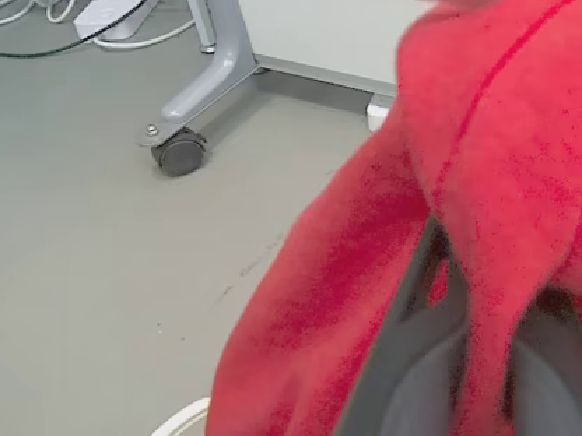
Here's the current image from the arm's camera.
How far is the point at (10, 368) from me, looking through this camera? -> It's about 769mm away.
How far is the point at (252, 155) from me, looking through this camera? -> It's about 938mm away.
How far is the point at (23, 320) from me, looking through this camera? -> It's about 814mm away.
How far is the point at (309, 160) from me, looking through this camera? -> It's about 904mm away.
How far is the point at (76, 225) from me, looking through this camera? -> It's about 912mm away.
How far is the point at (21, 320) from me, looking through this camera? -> It's about 815mm away.
